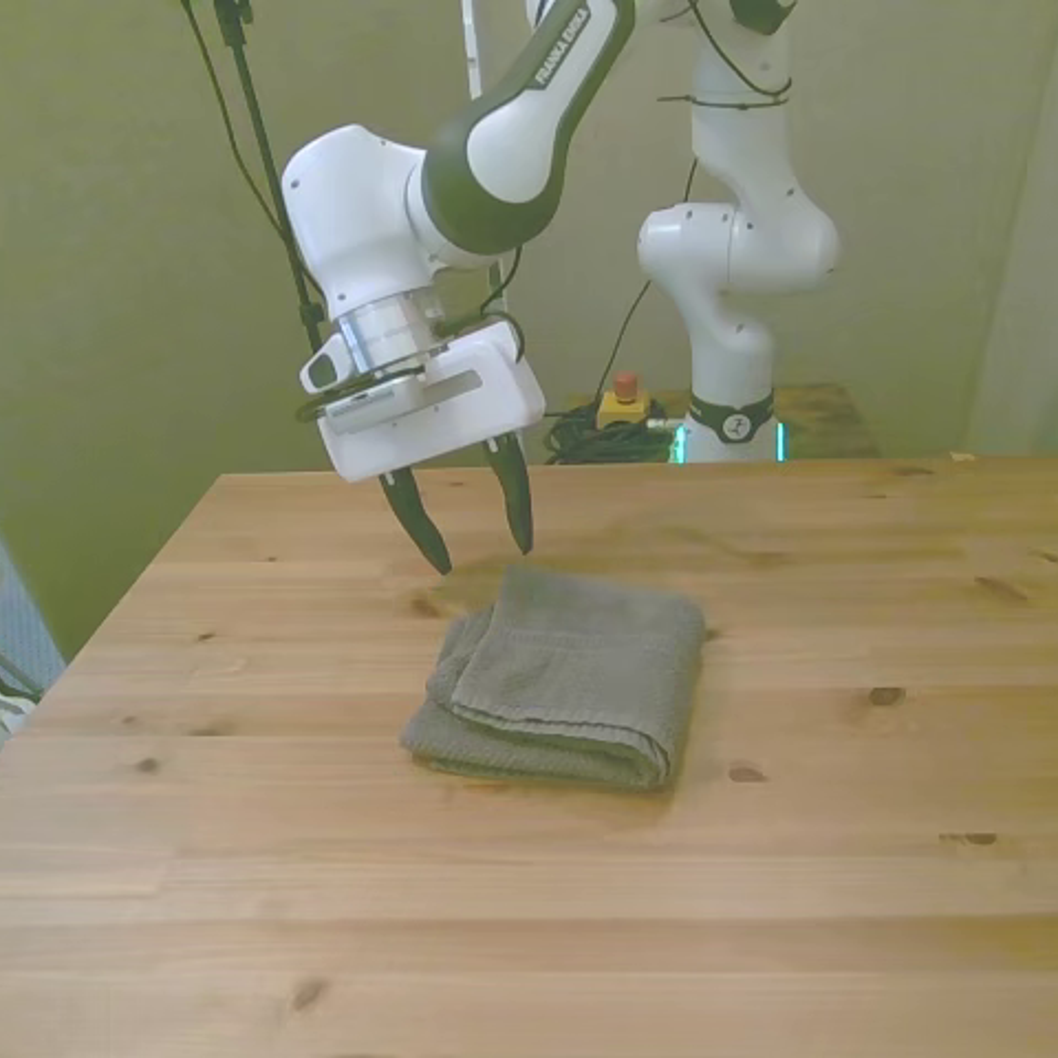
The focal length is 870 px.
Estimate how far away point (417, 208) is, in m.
0.657
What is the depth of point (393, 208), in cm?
65.8
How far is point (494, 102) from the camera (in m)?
0.608
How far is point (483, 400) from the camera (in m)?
0.668
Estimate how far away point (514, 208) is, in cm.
60.9
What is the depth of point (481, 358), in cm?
65.6
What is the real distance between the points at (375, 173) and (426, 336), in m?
0.124
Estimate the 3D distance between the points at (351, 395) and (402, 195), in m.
0.161
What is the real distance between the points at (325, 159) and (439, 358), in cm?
16.1
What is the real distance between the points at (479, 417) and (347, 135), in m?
0.226
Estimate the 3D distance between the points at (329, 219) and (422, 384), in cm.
13.6
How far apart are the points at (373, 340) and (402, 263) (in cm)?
6.3
